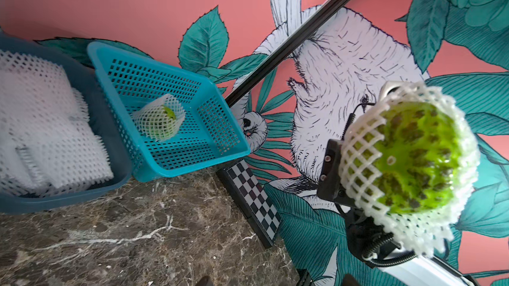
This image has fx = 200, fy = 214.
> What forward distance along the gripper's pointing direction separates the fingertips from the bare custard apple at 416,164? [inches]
Roughly 2.0 in ahead of the tips.
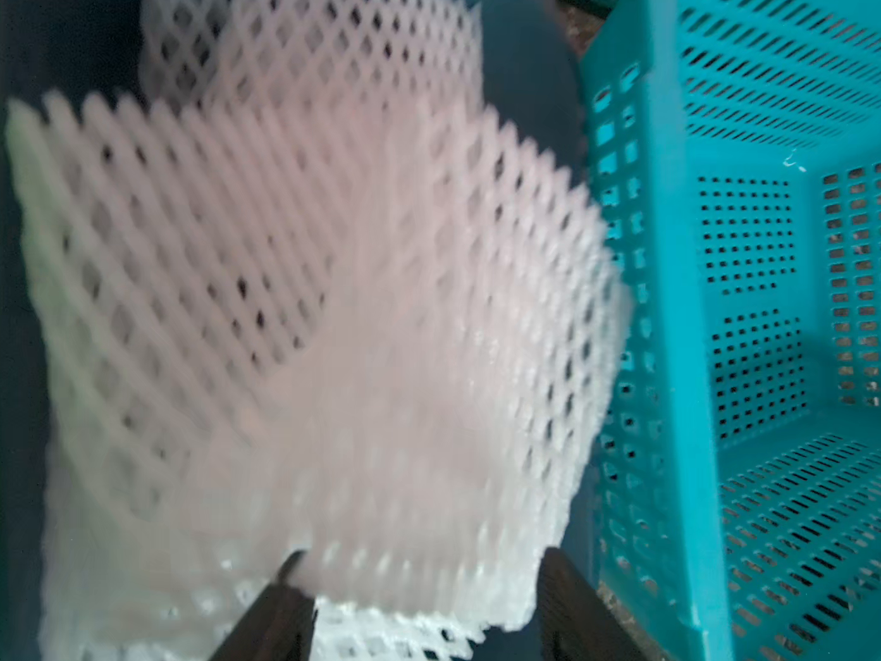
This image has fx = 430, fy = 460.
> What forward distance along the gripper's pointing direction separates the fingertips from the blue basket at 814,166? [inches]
Roughly 11.2 in ahead of the tips.
